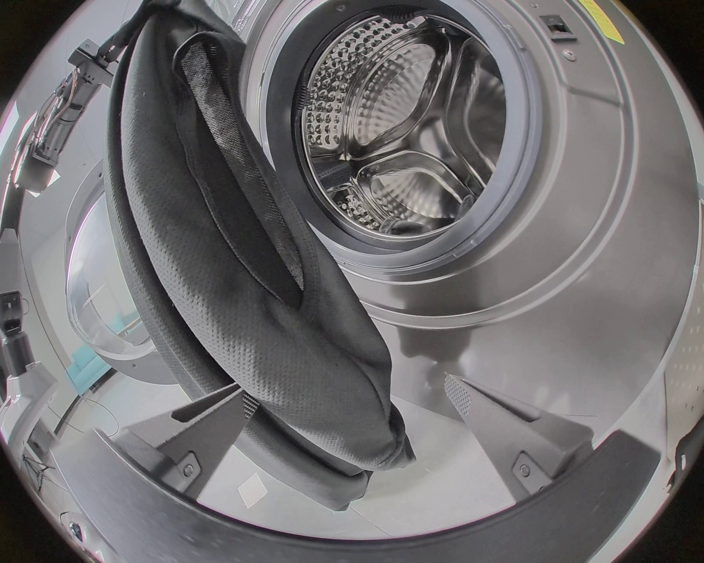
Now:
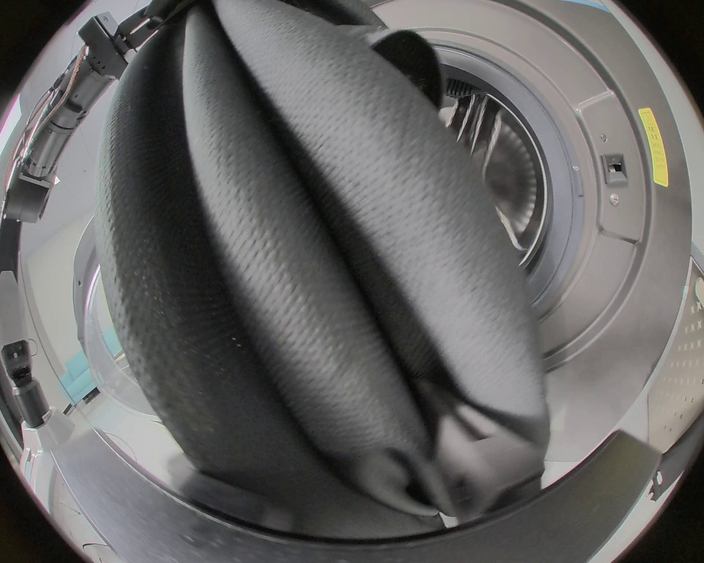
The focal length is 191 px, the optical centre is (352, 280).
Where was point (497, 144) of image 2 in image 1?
[478, 87]
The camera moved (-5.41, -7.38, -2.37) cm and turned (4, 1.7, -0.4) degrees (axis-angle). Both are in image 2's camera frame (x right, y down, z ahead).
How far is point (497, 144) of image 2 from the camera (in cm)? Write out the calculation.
Same point in image 1: (478, 87)
Lens distortion: too large to triangulate
Estimated depth ~ 27.0 cm
